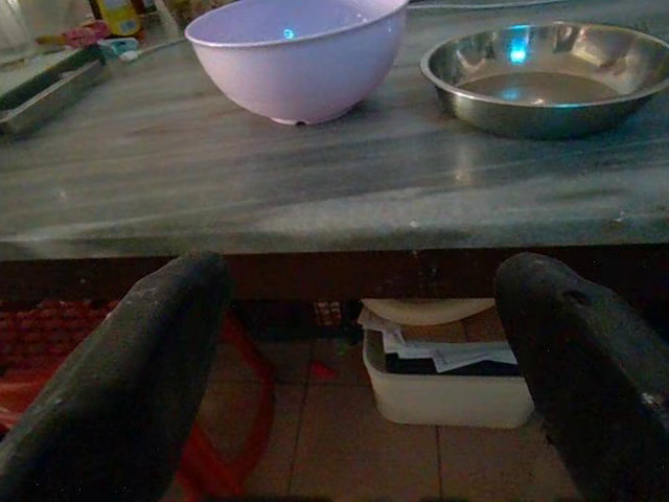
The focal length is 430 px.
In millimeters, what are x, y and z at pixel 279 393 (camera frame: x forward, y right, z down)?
(920, -125, 296)

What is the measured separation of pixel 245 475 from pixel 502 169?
2.499ft

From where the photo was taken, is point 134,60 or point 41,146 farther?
point 134,60

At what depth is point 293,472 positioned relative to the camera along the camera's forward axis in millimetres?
811

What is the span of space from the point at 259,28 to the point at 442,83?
166 mm

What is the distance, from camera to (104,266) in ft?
0.804

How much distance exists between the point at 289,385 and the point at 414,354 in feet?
1.173

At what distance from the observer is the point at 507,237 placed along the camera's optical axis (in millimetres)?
199

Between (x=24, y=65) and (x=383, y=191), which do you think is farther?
(x=24, y=65)

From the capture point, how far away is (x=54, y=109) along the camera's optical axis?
1.241 feet

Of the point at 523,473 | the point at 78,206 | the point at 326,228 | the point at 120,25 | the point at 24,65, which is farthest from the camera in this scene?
the point at 523,473

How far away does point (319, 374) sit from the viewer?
937mm

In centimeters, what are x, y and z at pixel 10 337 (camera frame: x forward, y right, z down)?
(50.9, -39.5, 9.6)

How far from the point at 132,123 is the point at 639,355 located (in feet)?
1.202

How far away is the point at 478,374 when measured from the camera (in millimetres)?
693

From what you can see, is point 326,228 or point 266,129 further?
point 266,129

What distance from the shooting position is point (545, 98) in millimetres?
261

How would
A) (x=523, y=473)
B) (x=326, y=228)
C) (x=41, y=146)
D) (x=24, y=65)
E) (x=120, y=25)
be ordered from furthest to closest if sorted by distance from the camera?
(x=523, y=473)
(x=120, y=25)
(x=24, y=65)
(x=41, y=146)
(x=326, y=228)

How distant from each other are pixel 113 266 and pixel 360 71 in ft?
0.612

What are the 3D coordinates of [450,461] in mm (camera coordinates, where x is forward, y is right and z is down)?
(785, 210, 380)

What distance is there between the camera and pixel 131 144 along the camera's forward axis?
0.307m

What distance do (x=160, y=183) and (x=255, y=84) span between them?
3.32 inches

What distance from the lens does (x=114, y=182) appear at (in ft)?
0.887
